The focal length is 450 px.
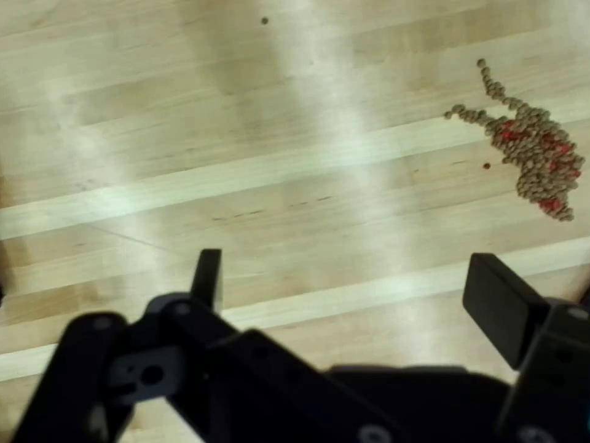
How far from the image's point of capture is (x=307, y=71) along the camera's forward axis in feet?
1.193

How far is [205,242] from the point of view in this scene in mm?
393

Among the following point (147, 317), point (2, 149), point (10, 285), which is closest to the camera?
point (147, 317)

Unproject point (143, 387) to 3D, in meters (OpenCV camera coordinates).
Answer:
(-0.038, 0.042, 0.111)

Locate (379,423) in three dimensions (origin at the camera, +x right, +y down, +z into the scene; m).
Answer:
(0.013, 0.032, 0.072)

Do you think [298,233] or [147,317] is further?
[298,233]

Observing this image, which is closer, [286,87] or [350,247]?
[286,87]

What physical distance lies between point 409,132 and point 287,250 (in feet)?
0.471

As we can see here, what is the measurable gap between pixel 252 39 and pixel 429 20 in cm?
14.0

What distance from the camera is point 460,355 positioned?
0.442 meters

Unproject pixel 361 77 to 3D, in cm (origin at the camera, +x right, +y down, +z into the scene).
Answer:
(5.3, -11.6, 36.9)

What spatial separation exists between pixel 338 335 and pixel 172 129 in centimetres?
23.8

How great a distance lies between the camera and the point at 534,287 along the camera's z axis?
1.412ft

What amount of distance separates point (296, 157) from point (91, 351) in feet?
0.988

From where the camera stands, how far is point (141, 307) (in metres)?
0.403

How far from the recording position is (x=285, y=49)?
1.174ft

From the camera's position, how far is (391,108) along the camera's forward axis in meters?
0.377

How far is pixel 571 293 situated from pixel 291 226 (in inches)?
10.59

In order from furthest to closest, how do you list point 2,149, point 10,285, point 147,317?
1. point 10,285
2. point 2,149
3. point 147,317

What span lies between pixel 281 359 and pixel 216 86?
0.309 m

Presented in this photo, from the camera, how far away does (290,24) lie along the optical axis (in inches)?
13.92

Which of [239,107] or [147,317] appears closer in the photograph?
[147,317]

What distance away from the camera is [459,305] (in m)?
0.429
